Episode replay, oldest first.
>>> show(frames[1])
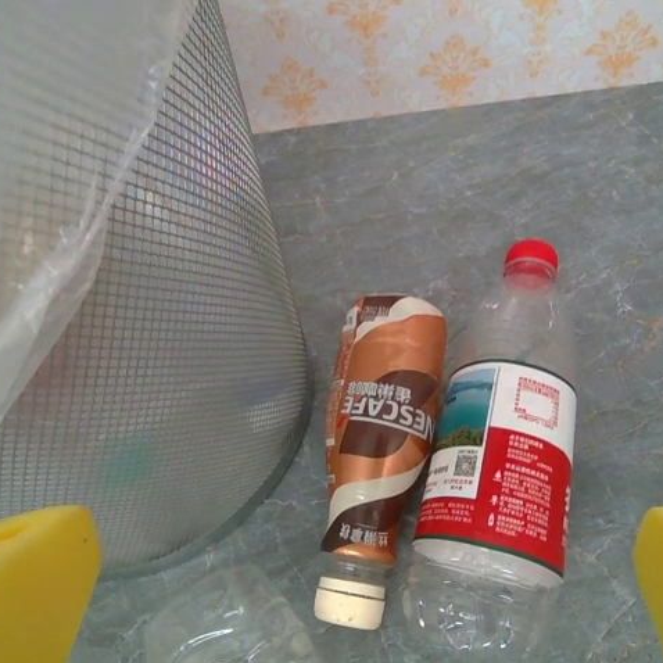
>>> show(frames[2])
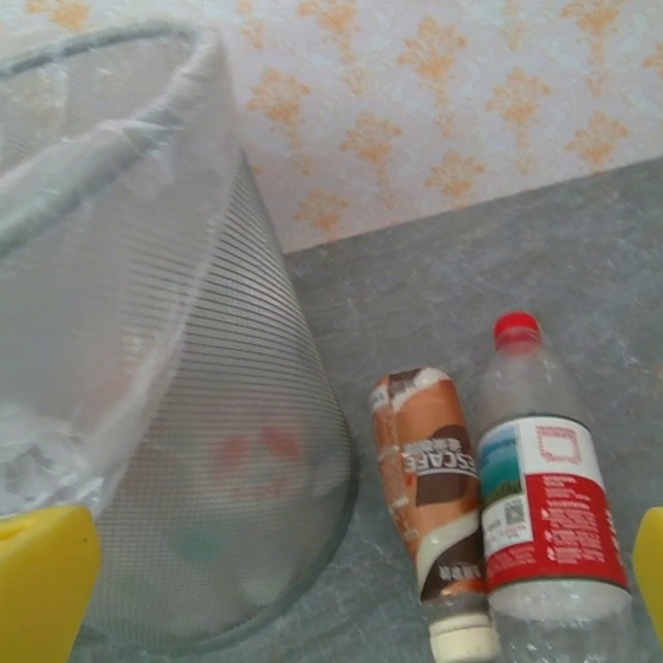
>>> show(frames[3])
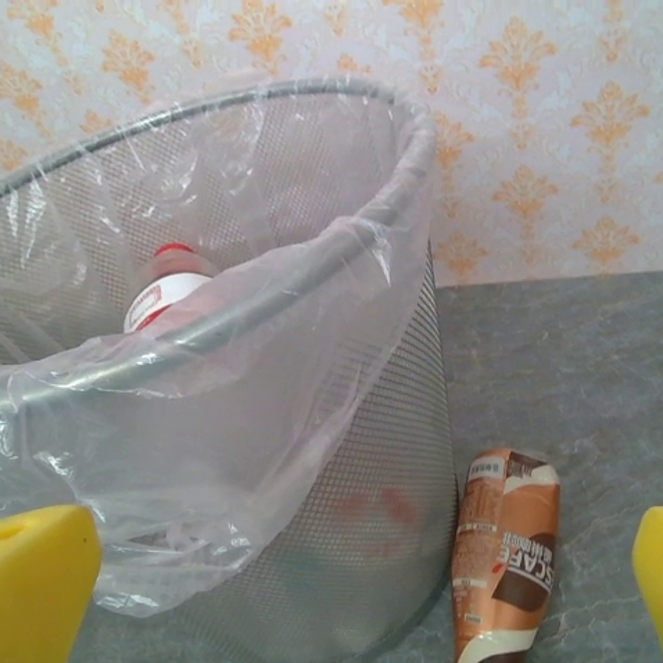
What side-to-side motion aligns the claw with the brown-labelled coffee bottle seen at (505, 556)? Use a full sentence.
Measured sideways from the fingers, the position of the brown-labelled coffee bottle seen at (505, 556) is 0.078 metres right.

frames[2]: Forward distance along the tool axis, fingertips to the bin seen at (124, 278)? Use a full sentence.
The approach depth from the fingertips to the bin seen at (124, 278) is about 0.082 metres.

